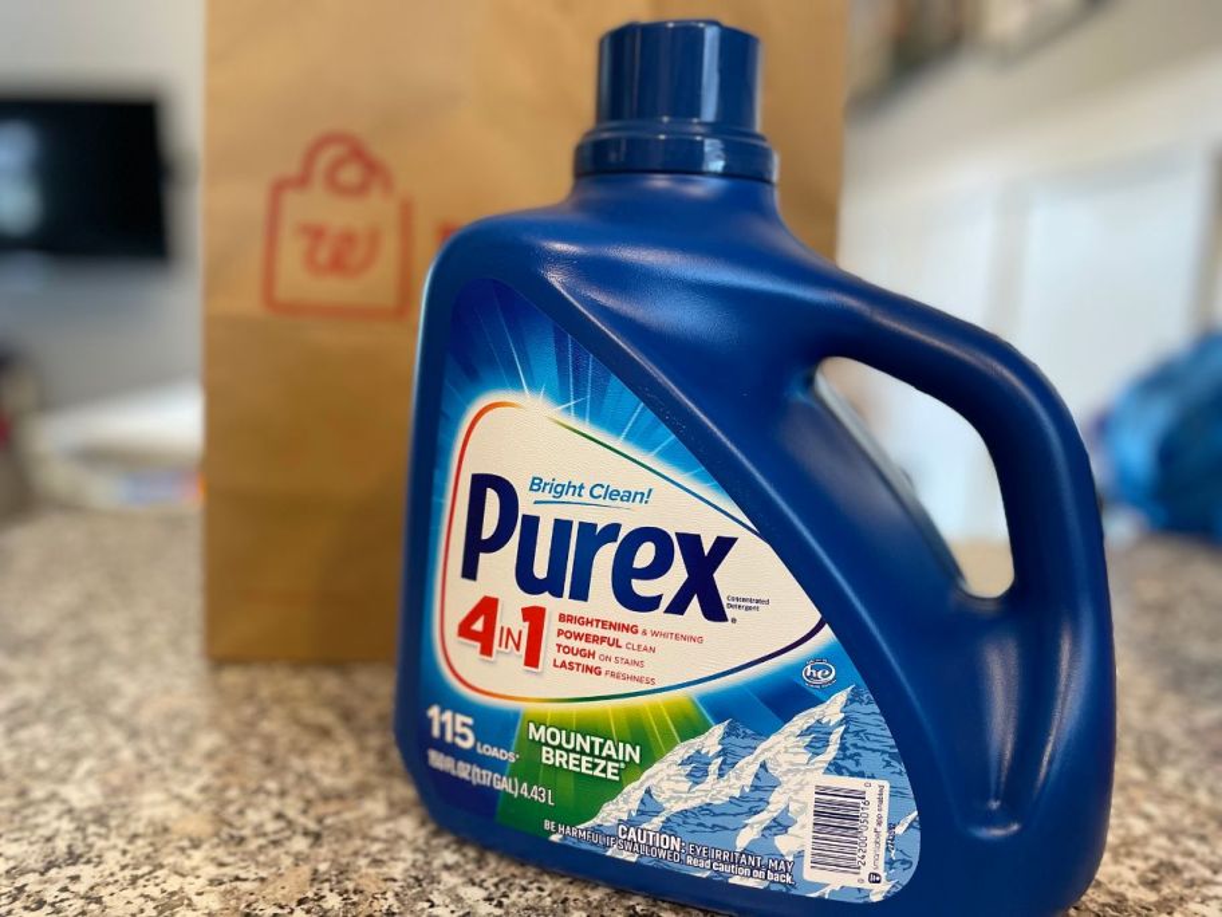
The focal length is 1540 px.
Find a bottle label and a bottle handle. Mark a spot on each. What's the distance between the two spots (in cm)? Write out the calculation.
Bottle label: pixel (633, 641), depth ≈ 51.0 cm
Bottle handle: pixel (1006, 436), depth ≈ 49.6 cm
Difference in the image plane ≈ 13.8 cm
Depth difference = 51.0 − 49.6 = 1.4 cm
Straight-line distance = √(difference in the image plane² + depth difference²) = √(13.8² + 1.4²) = 13.9 cm
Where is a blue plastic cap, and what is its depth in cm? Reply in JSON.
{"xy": [678, 103], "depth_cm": 53.0}
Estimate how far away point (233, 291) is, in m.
0.685
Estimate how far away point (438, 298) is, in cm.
53.6
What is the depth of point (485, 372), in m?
0.529
